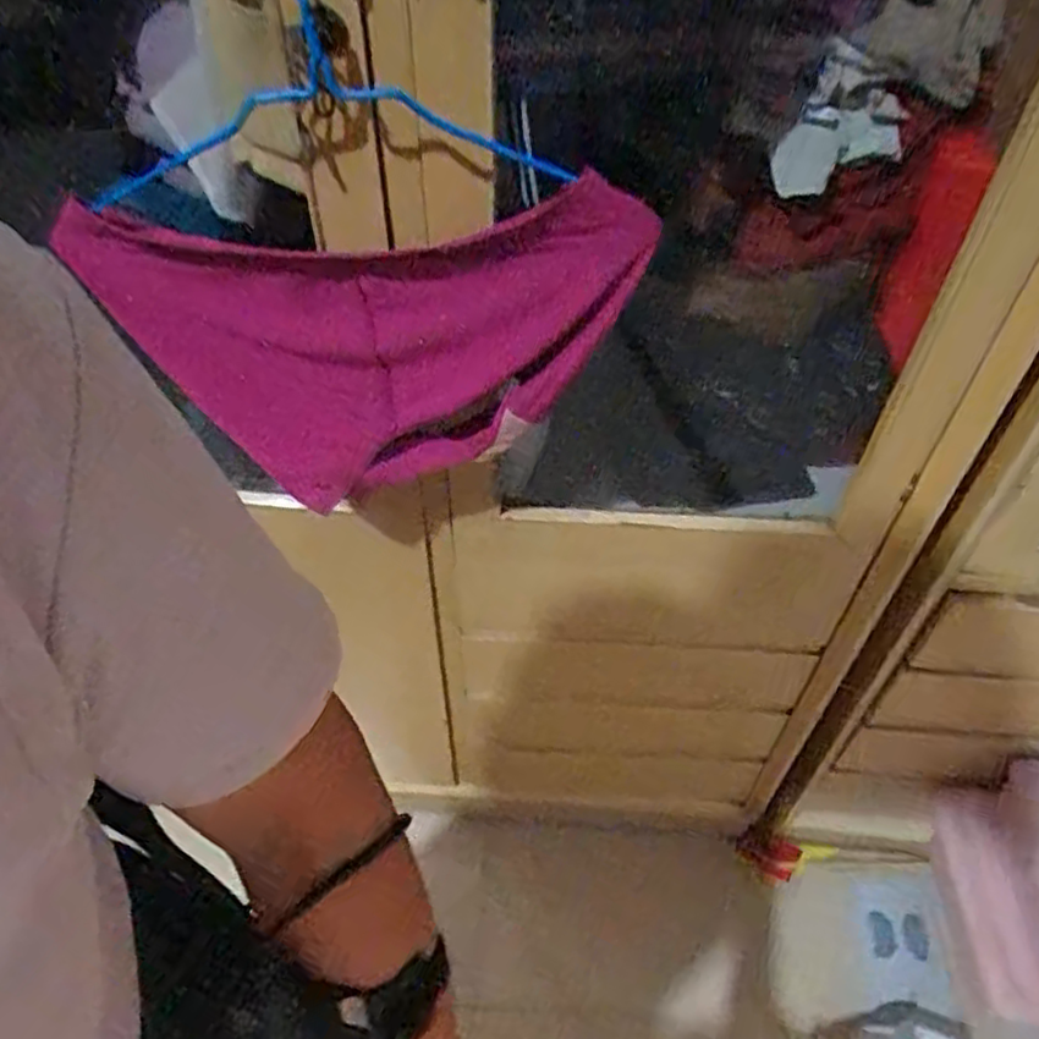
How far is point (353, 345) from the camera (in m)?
0.579
